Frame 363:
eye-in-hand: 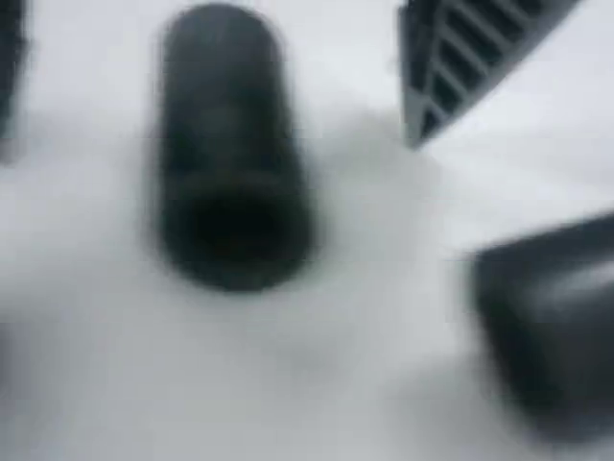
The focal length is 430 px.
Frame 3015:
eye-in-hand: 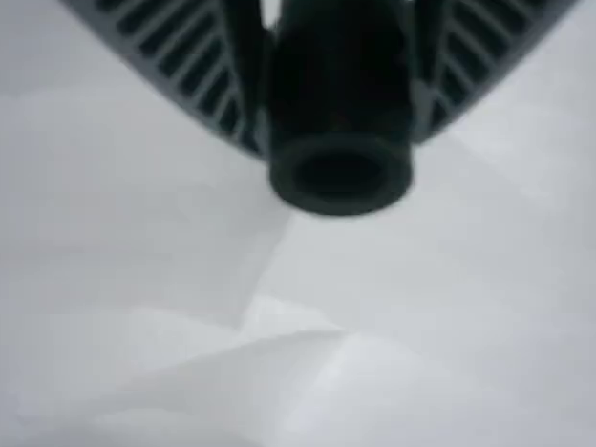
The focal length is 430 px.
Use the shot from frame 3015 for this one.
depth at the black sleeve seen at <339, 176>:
93 millimeters
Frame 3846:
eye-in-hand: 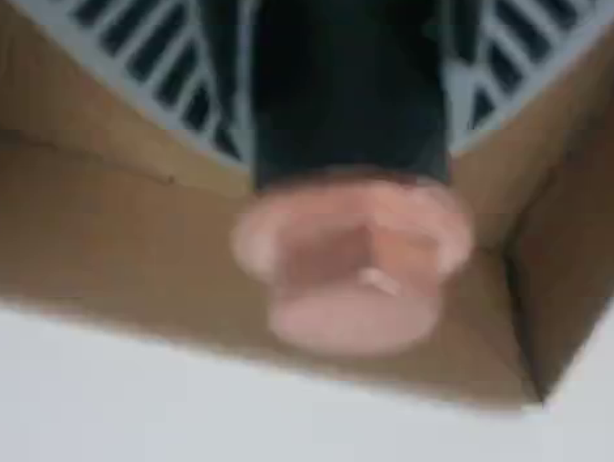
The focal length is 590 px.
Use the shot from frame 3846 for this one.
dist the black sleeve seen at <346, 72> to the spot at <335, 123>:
7 millimeters
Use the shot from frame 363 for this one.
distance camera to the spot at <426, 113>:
82 millimeters
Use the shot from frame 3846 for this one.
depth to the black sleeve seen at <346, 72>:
69 millimeters
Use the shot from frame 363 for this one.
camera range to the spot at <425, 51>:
71 millimeters
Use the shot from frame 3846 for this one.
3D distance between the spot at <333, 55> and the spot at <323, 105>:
7 millimeters
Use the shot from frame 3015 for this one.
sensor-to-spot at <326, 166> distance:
93 millimeters
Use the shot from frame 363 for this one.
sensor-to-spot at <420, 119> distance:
84 millimeters
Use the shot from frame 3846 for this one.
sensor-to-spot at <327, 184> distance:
65 millimeters
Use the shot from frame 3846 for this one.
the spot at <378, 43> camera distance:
71 millimeters
